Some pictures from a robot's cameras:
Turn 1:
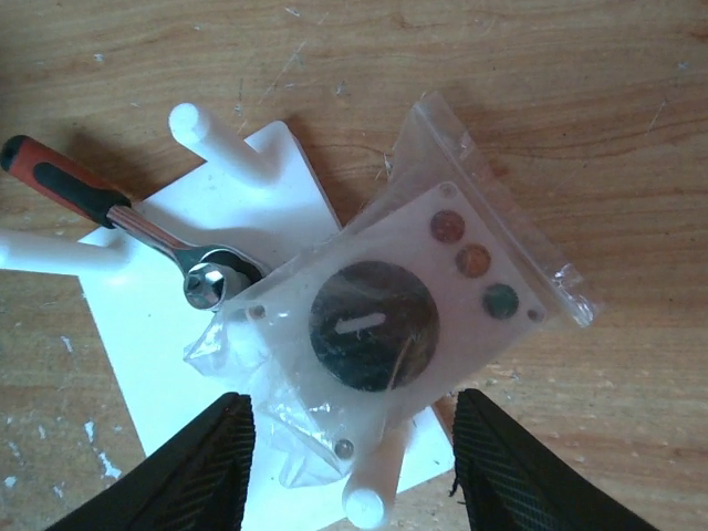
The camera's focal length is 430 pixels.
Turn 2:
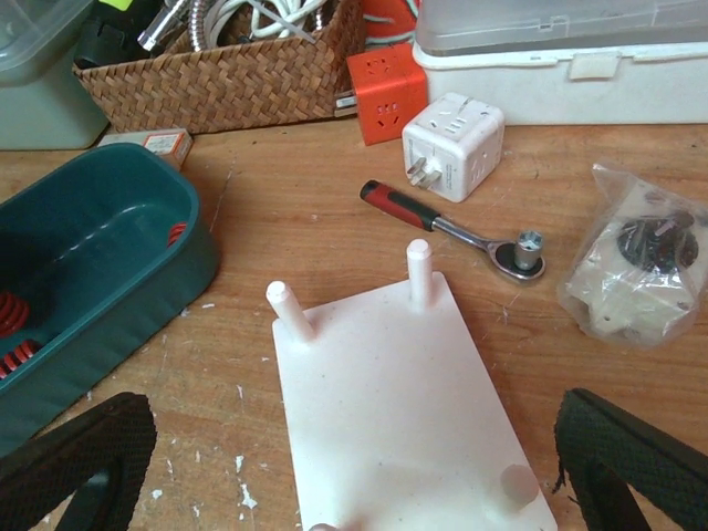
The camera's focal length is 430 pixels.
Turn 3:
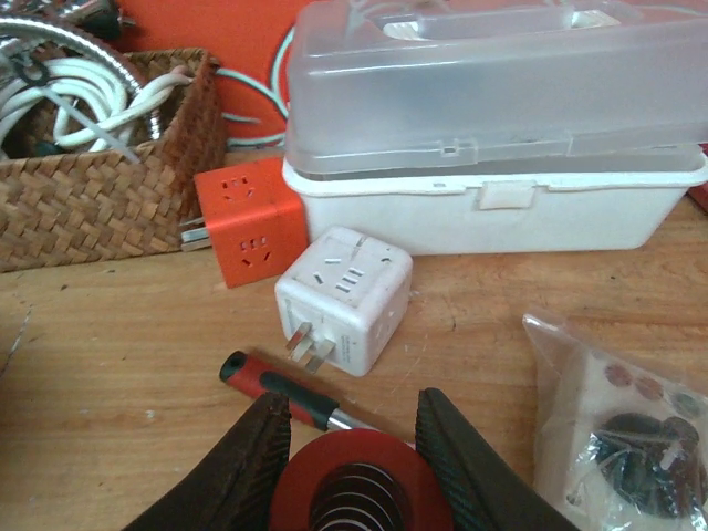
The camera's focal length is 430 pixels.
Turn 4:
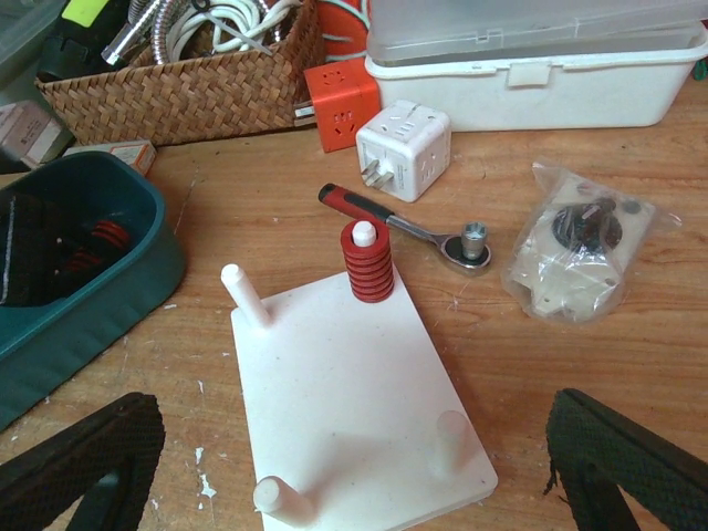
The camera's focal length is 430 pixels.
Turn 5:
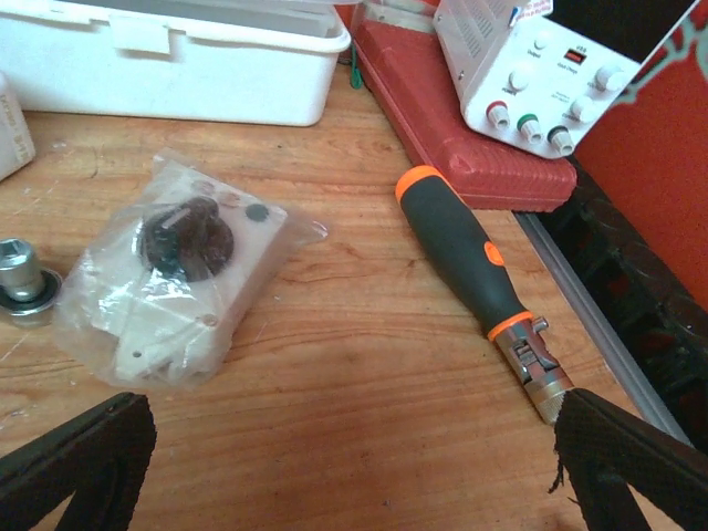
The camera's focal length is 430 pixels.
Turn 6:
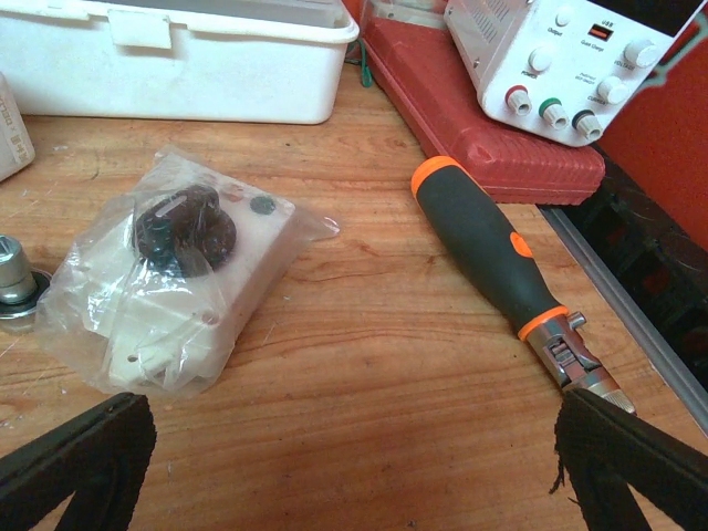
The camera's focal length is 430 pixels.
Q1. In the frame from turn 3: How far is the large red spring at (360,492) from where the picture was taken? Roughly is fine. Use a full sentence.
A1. Judging by eye, the large red spring at (360,492) is 9 cm from the camera.

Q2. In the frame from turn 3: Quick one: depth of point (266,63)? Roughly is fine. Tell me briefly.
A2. The depth of point (266,63) is 40 cm.

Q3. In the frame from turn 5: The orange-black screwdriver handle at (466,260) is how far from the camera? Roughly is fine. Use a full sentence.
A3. Along the camera's viewing axis, the orange-black screwdriver handle at (466,260) is 24 cm out.

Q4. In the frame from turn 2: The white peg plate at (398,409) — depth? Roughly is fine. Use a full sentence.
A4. Judging by eye, the white peg plate at (398,409) is 24 cm from the camera.

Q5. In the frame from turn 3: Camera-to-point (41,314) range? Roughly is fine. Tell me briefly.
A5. Point (41,314) has a depth from the camera of 28 cm.

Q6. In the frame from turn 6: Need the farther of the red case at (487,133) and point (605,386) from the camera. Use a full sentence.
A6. Seen from the camera, of the red case at (487,133) and point (605,386) the further one is the red case at (487,133).

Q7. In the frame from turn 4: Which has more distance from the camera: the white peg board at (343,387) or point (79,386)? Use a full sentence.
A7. Between point (79,386) and the white peg board at (343,387), the one lying at greater depth is point (79,386).

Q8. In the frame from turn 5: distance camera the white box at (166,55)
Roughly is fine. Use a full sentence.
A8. The range from the camera to the white box at (166,55) is 27 cm.

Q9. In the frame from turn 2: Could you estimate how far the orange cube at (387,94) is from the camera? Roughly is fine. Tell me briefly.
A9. The depth of the orange cube at (387,94) is 36 cm.

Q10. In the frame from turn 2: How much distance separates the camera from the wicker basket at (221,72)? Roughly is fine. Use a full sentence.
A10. The range from the camera to the wicker basket at (221,72) is 38 cm.

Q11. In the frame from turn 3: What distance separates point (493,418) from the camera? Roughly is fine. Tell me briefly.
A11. Along the camera's viewing axis, point (493,418) is 23 cm out.

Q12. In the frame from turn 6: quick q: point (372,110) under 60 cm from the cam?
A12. Yes.

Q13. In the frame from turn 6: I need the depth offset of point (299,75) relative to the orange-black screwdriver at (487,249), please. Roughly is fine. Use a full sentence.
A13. The extra depth of point (299,75) over the orange-black screwdriver at (487,249) is 7 cm.

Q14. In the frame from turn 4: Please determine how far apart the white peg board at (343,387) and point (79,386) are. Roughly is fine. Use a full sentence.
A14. distance from the white peg board at (343,387) to point (79,386) is roughly 19 cm

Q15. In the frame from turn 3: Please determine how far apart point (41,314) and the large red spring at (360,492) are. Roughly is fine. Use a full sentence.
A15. From point (41,314) to the large red spring at (360,492) it is 28 cm.

